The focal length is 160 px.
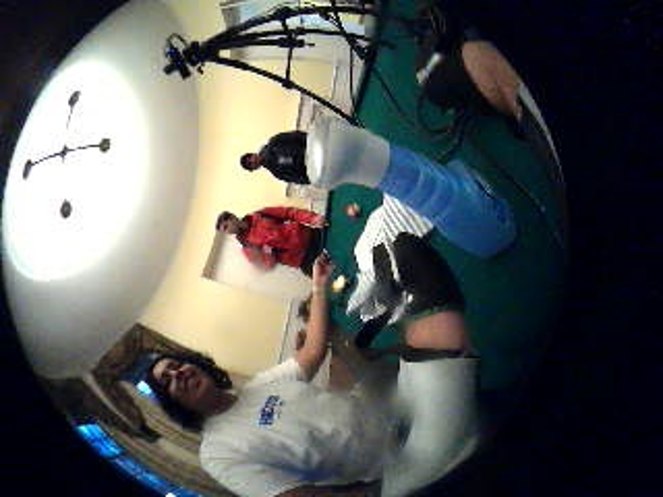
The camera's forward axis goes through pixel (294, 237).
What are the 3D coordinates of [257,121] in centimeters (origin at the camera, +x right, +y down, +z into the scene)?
(-69.3, -224.6, 261.0)

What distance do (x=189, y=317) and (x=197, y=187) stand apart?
8.727 ft

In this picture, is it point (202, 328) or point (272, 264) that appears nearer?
point (272, 264)

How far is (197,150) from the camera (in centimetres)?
292.8

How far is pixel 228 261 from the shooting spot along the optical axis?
3.064 meters

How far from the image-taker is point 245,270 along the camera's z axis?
306.8 cm

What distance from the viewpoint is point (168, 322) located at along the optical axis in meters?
2.143

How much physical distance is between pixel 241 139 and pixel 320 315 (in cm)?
335.8

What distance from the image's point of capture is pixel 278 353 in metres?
2.233

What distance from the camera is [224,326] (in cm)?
237.4

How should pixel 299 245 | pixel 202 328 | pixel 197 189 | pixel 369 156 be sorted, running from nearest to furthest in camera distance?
pixel 369 156
pixel 299 245
pixel 202 328
pixel 197 189

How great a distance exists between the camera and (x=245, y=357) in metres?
2.084

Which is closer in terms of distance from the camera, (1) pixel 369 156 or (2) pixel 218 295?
(1) pixel 369 156

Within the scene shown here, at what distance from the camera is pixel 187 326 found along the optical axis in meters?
2.198

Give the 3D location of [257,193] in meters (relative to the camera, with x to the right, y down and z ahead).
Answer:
(-0.726, -0.890, 3.129)

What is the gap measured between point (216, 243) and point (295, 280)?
1.805m

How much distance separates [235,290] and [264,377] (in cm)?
264.6

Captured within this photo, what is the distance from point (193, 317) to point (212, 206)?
225.5cm

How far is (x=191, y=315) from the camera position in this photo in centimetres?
234.1

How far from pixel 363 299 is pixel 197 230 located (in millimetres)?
3656

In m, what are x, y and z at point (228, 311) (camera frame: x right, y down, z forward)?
(-1.153, 1.320, 2.561)

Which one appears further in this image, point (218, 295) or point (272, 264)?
point (218, 295)

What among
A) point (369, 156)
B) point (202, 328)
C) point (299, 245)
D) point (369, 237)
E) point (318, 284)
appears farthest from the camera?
point (202, 328)
